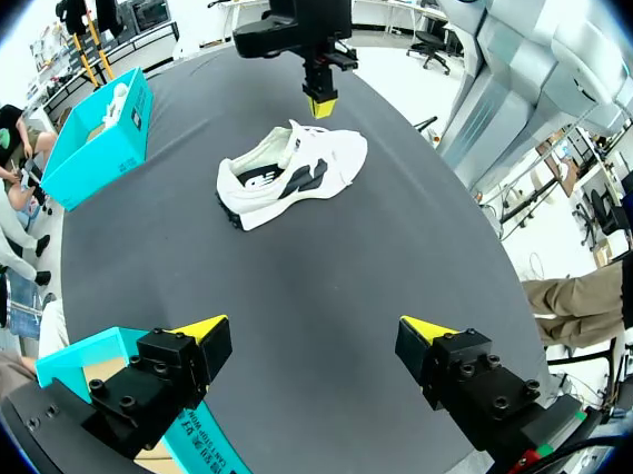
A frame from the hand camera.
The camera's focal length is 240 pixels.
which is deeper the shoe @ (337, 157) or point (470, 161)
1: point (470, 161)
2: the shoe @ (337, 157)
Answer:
1
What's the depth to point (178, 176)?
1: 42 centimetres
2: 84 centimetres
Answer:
1
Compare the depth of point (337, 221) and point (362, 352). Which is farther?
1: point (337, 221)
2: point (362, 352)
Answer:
1
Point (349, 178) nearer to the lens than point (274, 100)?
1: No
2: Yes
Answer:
2
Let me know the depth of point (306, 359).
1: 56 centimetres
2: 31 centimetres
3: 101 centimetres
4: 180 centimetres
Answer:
2
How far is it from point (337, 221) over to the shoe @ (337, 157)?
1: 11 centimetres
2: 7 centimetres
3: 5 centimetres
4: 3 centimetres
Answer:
1
